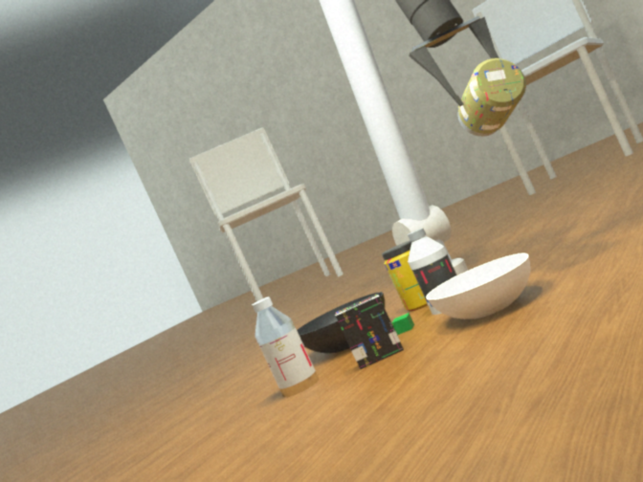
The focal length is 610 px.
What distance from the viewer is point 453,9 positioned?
98.6 centimetres

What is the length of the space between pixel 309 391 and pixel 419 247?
1.019ft

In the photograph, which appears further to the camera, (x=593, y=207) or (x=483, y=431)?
(x=593, y=207)

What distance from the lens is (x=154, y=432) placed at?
45.65 inches

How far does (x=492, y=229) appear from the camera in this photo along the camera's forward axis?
6.240ft

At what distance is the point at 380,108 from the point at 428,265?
0.385m

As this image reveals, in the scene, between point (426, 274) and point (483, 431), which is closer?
point (483, 431)

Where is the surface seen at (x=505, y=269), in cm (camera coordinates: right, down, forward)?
(29.0, 4.5, 95.9)

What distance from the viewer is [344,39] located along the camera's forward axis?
122.9 centimetres

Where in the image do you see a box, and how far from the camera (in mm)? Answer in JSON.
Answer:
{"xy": [368, 331], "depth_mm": 907}

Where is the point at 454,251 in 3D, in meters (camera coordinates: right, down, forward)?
(0.387, 0.032, 1.766)

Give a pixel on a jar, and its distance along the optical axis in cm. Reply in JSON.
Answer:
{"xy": [491, 97], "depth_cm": 91.2}

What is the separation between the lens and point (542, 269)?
1019mm

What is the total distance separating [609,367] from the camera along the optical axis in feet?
1.708

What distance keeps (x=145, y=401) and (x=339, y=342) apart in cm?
80.6

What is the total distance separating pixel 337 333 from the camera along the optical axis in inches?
41.53

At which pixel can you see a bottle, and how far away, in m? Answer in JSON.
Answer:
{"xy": [429, 264], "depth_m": 1.031}

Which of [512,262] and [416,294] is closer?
[512,262]

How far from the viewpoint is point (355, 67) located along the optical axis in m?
1.237

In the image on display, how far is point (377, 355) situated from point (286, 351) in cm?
14.1
